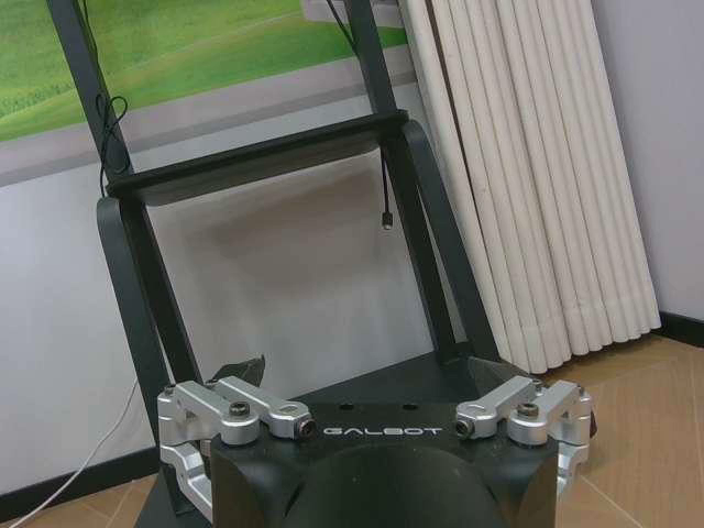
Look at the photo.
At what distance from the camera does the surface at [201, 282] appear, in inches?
It's about 37.3 in away.
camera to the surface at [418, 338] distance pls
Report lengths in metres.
Depth: 1.024 m.
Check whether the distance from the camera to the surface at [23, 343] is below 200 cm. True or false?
True
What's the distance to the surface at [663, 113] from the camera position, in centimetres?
The camera is 81.0 cm from the surface at [663, 113].
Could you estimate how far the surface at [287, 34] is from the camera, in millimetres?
The depth is 921 mm.
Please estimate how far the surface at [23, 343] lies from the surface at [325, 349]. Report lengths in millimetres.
The distance is about 644 mm.
